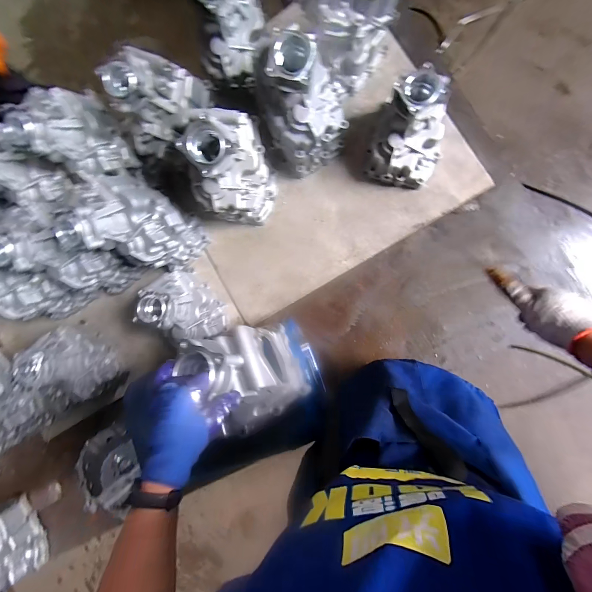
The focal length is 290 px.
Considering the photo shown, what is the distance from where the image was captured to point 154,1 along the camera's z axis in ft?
4.793

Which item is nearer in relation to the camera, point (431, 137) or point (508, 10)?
point (431, 137)

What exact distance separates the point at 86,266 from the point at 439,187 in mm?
981

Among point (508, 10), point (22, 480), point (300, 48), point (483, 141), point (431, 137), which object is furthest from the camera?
point (508, 10)

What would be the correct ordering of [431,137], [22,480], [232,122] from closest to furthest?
[232,122]
[431,137]
[22,480]

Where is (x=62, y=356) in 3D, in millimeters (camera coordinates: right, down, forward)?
(-665, 173, 835)

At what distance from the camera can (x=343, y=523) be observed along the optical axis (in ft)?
0.755

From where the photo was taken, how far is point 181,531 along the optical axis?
1.357 metres

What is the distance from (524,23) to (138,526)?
1.863m

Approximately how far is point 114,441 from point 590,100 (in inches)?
79.05

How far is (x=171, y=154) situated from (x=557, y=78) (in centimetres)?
143.5

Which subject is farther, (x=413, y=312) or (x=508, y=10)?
(x=508, y=10)

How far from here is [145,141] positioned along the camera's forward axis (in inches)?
29.82

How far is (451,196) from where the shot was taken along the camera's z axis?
2.632ft

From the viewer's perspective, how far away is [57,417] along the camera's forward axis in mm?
965

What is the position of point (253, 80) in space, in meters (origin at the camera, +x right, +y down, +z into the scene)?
(-0.106, -0.530, 0.722)

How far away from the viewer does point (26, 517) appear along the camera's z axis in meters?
0.943

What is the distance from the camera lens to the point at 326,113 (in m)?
0.684

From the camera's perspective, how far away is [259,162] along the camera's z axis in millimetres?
752

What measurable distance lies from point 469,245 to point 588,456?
97.6 cm

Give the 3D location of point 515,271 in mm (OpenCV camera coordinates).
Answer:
(599, -66, 800)

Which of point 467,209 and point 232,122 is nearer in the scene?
point 232,122

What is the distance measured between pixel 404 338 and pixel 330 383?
0.803 feet
